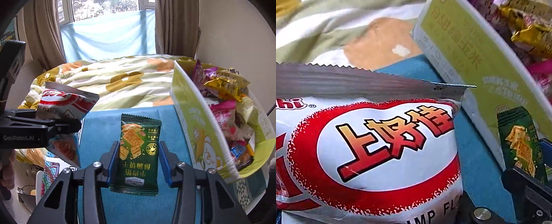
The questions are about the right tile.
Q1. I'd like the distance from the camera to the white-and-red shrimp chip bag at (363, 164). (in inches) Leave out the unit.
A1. 3.2

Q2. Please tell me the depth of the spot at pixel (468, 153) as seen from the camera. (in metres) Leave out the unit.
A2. 0.330

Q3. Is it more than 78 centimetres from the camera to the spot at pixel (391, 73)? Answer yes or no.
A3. No

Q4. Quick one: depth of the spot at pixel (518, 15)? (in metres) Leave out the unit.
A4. 0.298

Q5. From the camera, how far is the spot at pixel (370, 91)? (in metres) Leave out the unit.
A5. 0.104

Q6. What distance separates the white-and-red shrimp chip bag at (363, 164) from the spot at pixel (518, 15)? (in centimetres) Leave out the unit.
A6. 31.2

